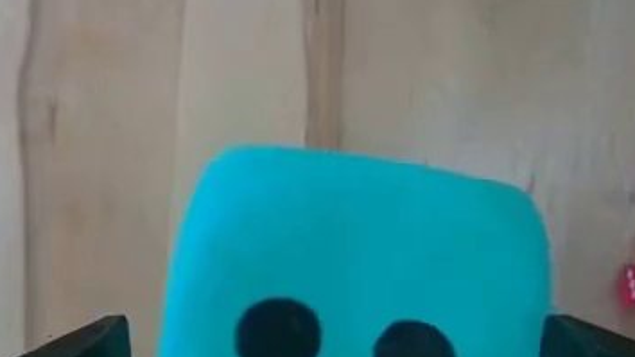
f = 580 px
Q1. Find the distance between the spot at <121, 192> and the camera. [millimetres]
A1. I'd say 198 mm.

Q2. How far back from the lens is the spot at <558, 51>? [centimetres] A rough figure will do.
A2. I'd say 20 cm.

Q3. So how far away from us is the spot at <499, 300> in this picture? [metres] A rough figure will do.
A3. Depth: 0.12 m.

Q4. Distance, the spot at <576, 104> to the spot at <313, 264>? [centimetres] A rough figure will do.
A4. It comes to 12 cm.

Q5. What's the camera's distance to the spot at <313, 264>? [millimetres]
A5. About 122 mm.

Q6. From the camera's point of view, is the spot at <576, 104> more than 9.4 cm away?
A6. Yes

